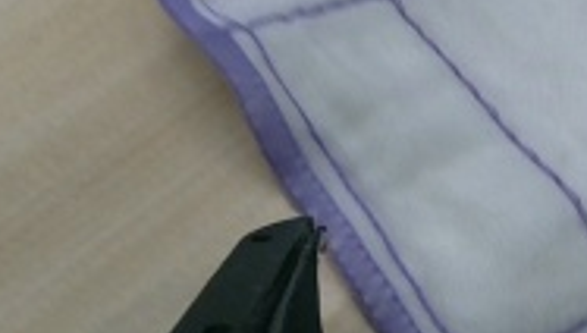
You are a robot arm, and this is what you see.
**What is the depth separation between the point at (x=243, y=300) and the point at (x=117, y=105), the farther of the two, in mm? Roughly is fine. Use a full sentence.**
Measured from the camera, the point at (x=117, y=105) sits behind the point at (x=243, y=300) by 70 mm.

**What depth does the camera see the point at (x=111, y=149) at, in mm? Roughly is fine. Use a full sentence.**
The camera depth at the point at (x=111, y=149) is 141 mm.

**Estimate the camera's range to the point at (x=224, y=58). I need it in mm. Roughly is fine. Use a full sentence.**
Looking through the camera, the point at (x=224, y=58) is about 146 mm away.

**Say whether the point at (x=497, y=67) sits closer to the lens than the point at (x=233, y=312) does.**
no

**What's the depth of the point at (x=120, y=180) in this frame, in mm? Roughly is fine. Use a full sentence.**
Relative to the camera, the point at (x=120, y=180) sits at a depth of 138 mm.

